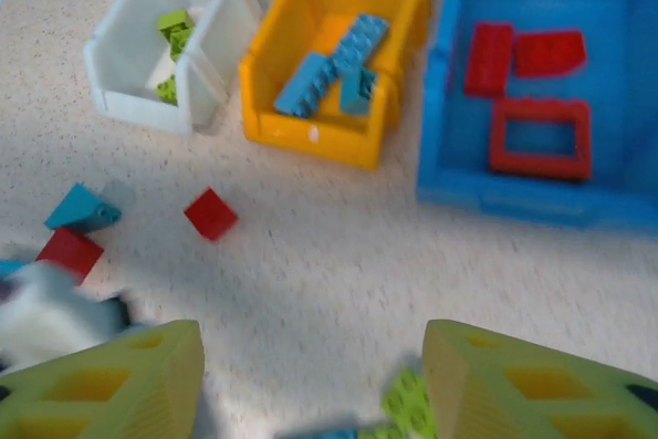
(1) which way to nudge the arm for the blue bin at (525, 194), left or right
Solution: Right.
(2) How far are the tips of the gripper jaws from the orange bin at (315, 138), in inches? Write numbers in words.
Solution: Ten inches.
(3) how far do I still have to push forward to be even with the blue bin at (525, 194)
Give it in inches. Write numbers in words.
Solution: Seven inches.
